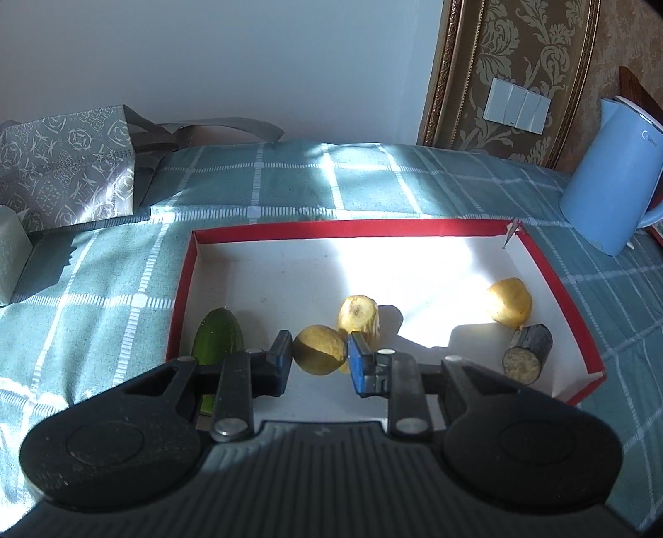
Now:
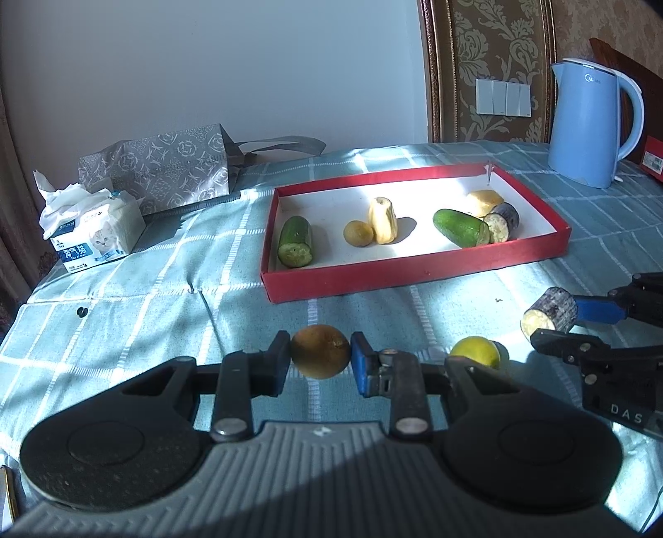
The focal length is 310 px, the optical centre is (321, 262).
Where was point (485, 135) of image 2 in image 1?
[486, 144]
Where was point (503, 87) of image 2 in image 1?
[522, 95]
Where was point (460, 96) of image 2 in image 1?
[470, 94]
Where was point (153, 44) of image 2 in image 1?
out of view
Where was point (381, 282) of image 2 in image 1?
hidden
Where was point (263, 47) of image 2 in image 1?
out of view
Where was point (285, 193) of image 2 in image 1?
[209, 240]
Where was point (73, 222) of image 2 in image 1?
out of view
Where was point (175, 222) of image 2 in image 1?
[64, 249]
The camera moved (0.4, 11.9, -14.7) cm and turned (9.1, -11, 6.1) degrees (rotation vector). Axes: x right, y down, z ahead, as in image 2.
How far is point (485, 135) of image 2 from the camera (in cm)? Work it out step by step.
In image 1: (486, 144)
Lens distortion: too large to triangulate
Depth ~ 64.4 cm
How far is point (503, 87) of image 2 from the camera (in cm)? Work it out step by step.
In image 1: (522, 95)
Lens distortion: too large to triangulate
Depth ~ 56.3 cm
